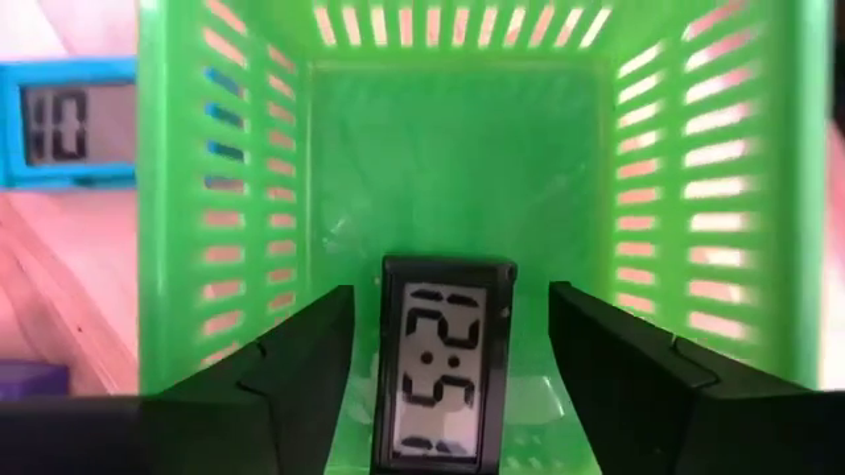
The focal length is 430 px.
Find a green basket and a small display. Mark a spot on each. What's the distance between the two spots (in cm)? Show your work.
Green basket: pixel (576, 137), depth ≈ 12.4 cm
Small display: pixel (77, 116), depth ≈ 11.6 cm
Gap across the image ≈ 13.9 cm
Depth gap = 12.4 - 11.6 = 0.8 cm
Total distance = √(gap across the image² + depth gap²) = √(13.9² + 0.8²) = 13.9 cm
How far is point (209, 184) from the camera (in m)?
0.084
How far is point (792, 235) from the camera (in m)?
0.070
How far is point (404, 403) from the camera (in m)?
0.107
